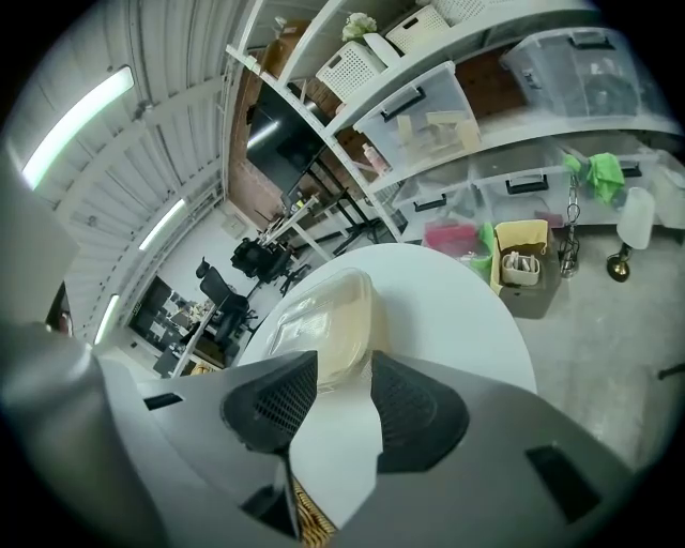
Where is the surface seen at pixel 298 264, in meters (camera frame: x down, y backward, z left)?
(-0.175, -2.962, 0.852)

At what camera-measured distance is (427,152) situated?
0.50 metres

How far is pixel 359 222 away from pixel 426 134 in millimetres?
1706

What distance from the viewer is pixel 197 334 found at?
1.69m

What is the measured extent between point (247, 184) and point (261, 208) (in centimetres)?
62.9

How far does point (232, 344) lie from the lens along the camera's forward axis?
7.605ft

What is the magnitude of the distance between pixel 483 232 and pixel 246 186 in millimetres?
3929

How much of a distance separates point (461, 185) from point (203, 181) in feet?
13.90

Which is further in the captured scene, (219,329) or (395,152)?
(219,329)

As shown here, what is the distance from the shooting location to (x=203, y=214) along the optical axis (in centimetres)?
334.0

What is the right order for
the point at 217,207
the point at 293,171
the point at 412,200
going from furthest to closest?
1. the point at 217,207
2. the point at 293,171
3. the point at 412,200

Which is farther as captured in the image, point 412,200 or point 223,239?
point 223,239

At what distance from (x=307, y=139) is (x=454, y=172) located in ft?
3.58

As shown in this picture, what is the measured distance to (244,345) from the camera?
233.0cm

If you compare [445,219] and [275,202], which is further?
[275,202]

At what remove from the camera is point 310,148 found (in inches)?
44.12

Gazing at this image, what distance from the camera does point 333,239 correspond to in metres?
2.71

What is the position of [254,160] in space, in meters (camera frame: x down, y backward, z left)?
(-1.325, -1.510, 1.036)

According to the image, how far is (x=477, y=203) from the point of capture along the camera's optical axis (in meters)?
0.61

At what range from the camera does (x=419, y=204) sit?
0.74 m

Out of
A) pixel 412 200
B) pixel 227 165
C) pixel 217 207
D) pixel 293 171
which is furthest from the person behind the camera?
pixel 217 207

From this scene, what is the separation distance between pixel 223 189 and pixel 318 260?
3573mm

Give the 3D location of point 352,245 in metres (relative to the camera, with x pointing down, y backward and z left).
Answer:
(-0.359, -2.008, -0.112)
